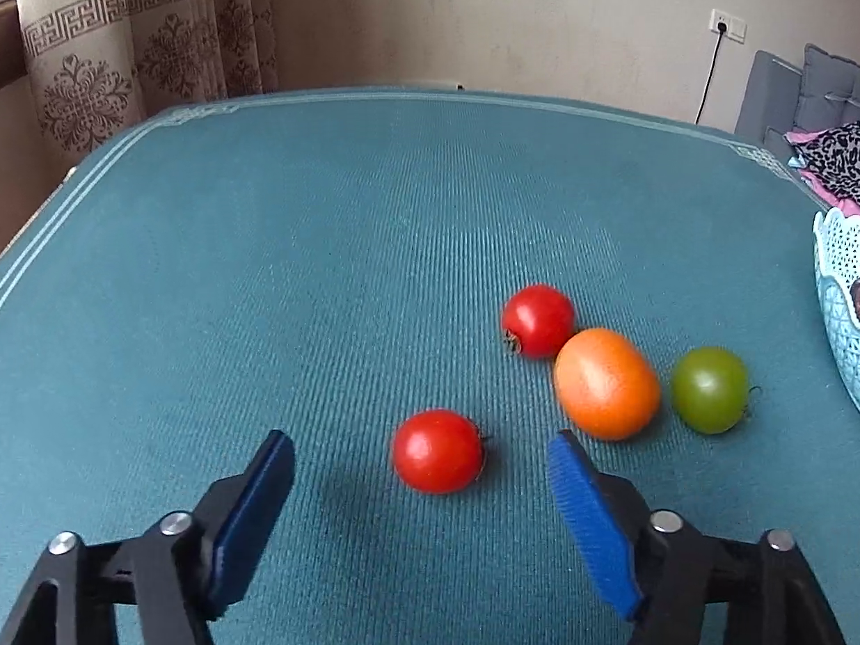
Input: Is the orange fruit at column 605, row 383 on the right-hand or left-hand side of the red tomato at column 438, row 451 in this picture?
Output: right
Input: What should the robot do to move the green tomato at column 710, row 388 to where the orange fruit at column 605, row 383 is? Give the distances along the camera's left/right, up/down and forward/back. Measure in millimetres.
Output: 46 millimetres to the left / 4 millimetres up / 0 millimetres forward
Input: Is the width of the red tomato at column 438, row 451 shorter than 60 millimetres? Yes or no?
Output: yes
